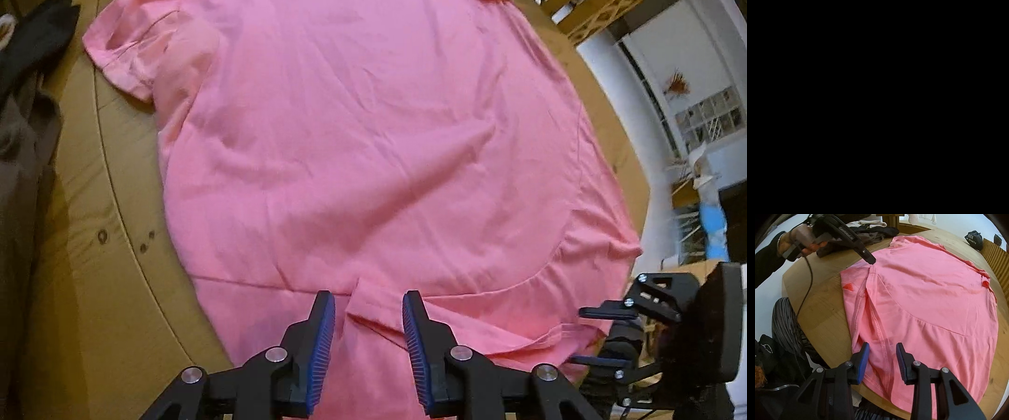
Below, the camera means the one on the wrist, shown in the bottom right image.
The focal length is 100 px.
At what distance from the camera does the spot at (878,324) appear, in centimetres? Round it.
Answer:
Around 15 centimetres.
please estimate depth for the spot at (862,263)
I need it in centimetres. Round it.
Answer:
Close to 23 centimetres.
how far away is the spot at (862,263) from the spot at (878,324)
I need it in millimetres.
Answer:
Best guess: 188 millimetres.
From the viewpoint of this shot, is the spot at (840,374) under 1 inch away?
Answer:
no
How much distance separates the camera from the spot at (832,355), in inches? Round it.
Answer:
Maybe 5 inches.
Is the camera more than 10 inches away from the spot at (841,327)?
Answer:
no
